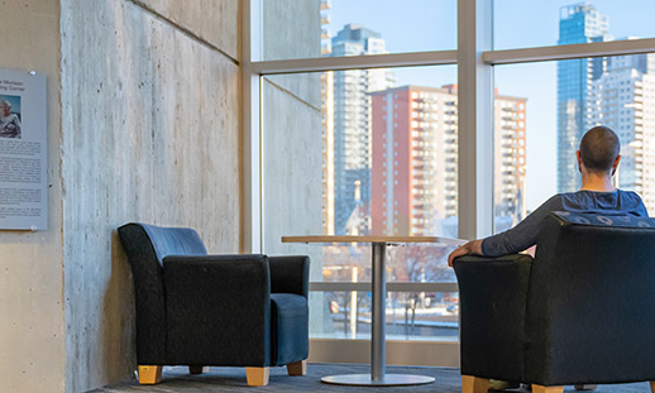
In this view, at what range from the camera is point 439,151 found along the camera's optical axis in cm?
728

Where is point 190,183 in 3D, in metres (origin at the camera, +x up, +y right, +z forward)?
(0.08, -0.83, 6.73)

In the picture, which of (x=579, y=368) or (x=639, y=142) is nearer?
(x=579, y=368)

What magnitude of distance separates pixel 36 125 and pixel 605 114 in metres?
3.50

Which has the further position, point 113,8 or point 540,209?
point 113,8

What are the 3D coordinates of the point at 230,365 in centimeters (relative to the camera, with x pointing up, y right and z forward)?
(-85, -49, 560)

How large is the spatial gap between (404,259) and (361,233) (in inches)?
15.7

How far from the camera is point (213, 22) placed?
7094 mm

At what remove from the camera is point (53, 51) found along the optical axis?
5270 millimetres

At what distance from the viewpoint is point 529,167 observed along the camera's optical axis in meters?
7.06

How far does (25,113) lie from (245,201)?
2517 millimetres

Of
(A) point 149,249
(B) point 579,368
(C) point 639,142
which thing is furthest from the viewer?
(C) point 639,142

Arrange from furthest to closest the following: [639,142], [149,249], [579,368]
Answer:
[639,142] → [149,249] → [579,368]

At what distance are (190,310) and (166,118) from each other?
4.22 ft

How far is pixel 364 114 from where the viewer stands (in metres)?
7.49

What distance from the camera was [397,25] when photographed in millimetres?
7369

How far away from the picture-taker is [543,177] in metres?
7.01

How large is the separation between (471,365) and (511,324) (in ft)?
1.31

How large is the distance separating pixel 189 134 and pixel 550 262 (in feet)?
9.23

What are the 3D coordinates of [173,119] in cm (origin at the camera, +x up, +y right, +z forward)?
(45, -89, 650)

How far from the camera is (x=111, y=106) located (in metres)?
5.77

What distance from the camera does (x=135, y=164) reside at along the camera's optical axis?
602 centimetres

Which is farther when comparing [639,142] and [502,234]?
[639,142]
